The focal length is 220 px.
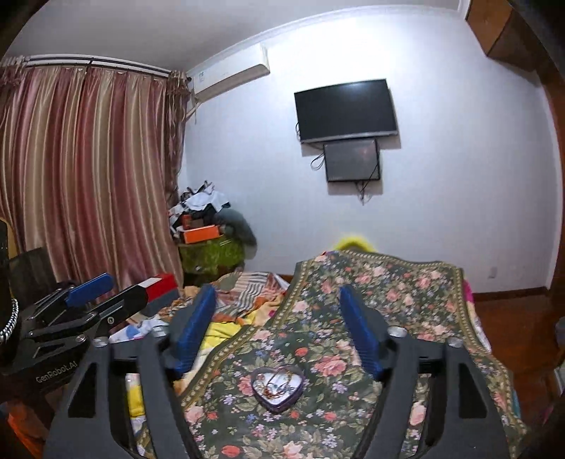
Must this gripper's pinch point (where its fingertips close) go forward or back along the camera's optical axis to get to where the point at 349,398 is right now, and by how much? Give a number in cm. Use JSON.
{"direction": "forward", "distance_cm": 16.7}

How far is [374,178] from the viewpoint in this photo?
4.442 feet

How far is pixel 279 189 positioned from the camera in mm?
1781

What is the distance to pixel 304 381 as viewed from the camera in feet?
1.140

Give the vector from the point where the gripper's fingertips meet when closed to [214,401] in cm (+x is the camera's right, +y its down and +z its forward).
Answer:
(-12.1, 29.2, 19.2)

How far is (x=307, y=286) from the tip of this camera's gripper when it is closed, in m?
0.703

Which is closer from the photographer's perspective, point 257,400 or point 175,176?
point 257,400

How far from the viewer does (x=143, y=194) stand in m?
1.679

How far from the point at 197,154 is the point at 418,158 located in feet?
6.747

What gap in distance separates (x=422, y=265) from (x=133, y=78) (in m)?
2.748

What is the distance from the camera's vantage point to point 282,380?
1.150 feet

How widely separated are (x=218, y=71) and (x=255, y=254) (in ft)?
6.071

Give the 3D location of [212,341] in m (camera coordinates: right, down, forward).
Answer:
(-0.191, 0.326, 0.585)

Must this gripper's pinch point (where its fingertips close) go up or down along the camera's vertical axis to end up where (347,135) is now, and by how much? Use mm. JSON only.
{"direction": "up", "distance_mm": 724}

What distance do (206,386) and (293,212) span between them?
1.518 metres

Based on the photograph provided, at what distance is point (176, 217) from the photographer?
6.185 ft

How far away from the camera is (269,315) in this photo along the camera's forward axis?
2.461 ft

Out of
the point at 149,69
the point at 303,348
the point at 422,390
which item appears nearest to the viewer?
the point at 422,390

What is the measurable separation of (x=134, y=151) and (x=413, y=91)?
2359 millimetres

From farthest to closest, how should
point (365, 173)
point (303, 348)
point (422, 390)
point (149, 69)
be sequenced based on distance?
point (149, 69) > point (365, 173) > point (303, 348) > point (422, 390)

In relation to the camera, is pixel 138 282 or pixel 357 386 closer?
pixel 357 386

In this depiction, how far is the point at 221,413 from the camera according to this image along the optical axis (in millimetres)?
284

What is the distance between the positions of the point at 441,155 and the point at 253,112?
158.1 cm

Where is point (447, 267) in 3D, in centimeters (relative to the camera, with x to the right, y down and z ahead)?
(74.0, 14.5, 71.8)

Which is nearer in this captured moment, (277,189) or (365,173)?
(365,173)

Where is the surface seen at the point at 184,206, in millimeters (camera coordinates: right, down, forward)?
(-793, -235, 1776)

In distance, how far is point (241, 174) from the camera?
1.912 m
